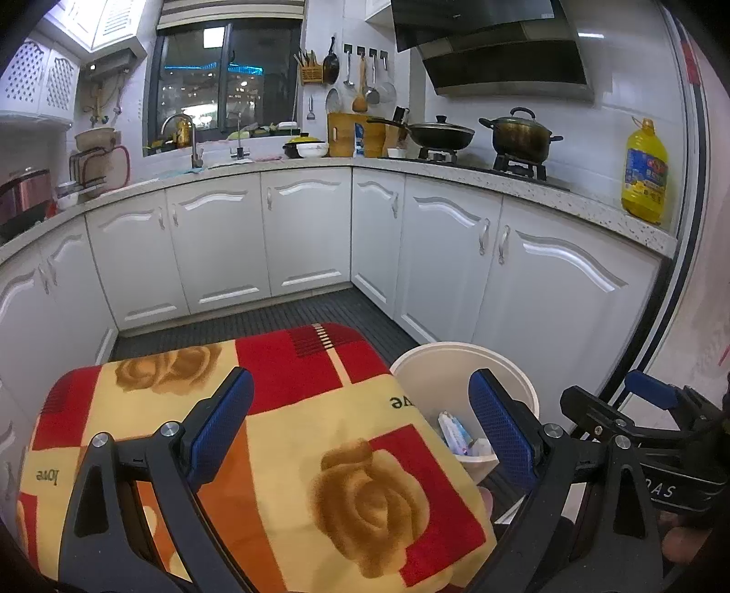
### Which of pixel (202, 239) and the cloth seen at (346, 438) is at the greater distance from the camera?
I think pixel (202, 239).

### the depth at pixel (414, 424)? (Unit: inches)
That's 11.3in.

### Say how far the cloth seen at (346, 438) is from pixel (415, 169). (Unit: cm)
My estimate is 87.2cm.

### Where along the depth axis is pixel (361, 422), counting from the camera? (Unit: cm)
It's about 28.7cm away.

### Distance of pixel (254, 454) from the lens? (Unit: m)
Estimated at 0.241m.

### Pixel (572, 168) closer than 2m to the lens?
yes

